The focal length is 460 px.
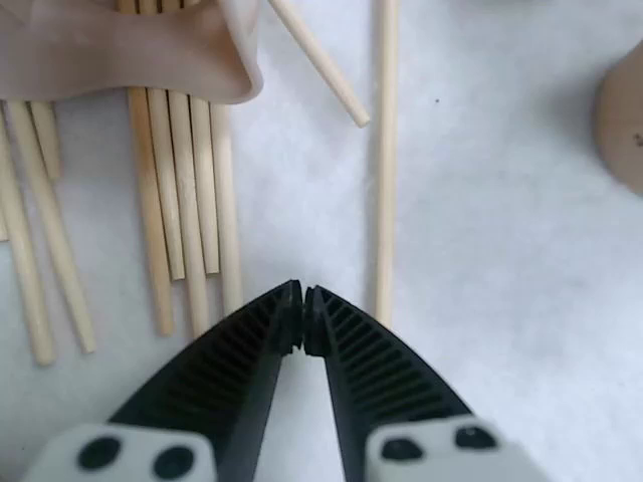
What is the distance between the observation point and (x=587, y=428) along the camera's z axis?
133 millimetres

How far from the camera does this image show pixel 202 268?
0.448ft

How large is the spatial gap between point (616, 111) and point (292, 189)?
9.6cm

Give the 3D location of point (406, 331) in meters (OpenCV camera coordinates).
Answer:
(0.027, 0.029, 0.137)

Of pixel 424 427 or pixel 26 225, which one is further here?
pixel 26 225

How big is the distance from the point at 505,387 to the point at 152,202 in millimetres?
119

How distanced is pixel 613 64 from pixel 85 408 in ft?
0.634

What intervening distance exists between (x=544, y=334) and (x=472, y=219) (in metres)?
0.040

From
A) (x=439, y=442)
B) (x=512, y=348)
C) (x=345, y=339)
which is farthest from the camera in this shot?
(x=512, y=348)

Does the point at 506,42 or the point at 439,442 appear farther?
the point at 506,42

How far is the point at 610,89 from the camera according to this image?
135 mm

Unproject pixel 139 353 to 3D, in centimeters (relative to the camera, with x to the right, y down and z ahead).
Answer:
(-5.3, 3.6, 13.7)

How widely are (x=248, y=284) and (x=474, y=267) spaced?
0.069m

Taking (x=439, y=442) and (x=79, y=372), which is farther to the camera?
(x=79, y=372)

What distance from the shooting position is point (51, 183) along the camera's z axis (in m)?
0.143

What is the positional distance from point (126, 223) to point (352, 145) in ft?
0.243

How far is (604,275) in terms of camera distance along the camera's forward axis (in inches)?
5.40

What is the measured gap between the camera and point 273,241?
0.141 m

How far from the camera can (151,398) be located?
0.089 m

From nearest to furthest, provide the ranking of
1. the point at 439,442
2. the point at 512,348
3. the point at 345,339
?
the point at 439,442, the point at 345,339, the point at 512,348

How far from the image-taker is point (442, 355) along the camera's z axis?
13.6 centimetres

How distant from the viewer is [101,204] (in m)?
0.142

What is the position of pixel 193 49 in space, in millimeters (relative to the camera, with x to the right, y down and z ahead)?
(-38, -57, 142)
